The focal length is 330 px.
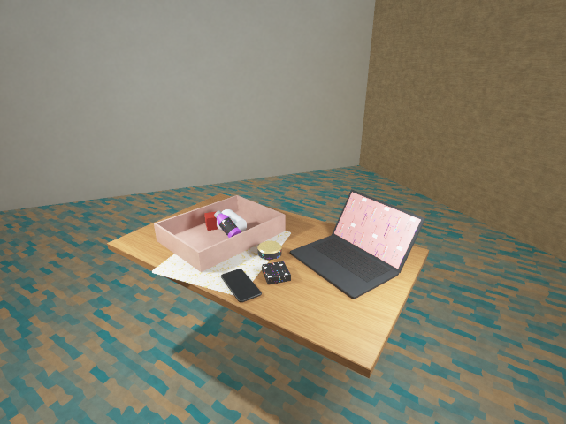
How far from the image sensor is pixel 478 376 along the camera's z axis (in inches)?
69.32

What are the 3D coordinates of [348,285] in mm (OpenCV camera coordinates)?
(200, 224, 1004)

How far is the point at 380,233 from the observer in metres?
1.141

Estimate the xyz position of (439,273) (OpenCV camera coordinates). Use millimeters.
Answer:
(1239, 485, 2615)

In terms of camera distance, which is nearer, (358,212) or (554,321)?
(358,212)

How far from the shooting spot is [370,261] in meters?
1.128

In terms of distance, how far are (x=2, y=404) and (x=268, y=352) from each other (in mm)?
1327

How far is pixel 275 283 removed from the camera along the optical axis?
103.0 centimetres

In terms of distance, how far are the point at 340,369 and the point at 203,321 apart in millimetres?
903

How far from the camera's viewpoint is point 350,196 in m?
1.268

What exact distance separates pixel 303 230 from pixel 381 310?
50.9 centimetres

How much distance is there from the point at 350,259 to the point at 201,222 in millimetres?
642

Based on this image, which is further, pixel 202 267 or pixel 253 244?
pixel 253 244

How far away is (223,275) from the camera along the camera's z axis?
41.65 inches

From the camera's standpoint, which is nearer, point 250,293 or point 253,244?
point 250,293

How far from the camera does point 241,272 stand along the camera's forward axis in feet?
3.515

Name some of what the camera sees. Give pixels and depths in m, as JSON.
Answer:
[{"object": "bottle", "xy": [226, 224], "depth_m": 1.208}, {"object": "laptop", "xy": [363, 246], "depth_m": 1.183}, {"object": "box", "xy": [276, 273], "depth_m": 1.038}, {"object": "phone", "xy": [240, 285], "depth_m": 1.008}]

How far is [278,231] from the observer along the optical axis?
4.321ft
